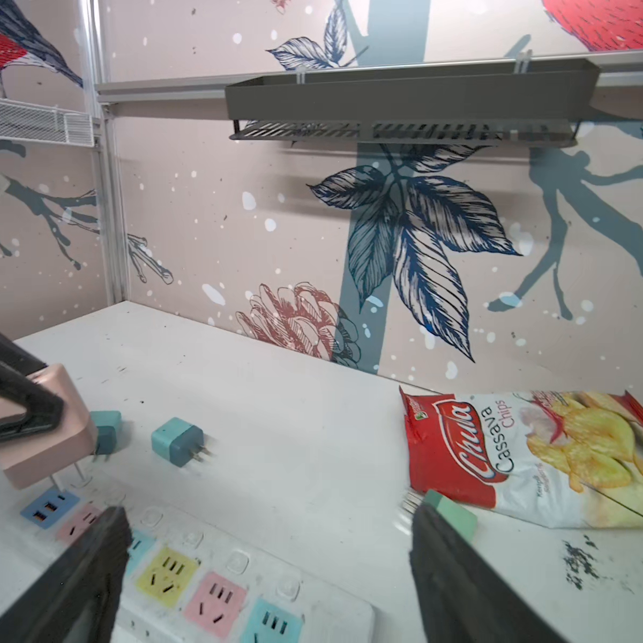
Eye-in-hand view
Q1. Of two statements, 'the smooth boxy pink plug is left of the centre' and 'the smooth boxy pink plug is right of the centre', which is false, the first or the second?
A1. the second

Q2. Taking x to grow rightward, would the offset dx = x_object - x_centre for the chips bag @ (x=551, y=458) be positive or negative?
A2. positive

Q3. If someone wants to set a spoon beside the smooth boxy pink plug on the side opposite the gripper, which side, right or left, in the camera's view should they use?
A3. left

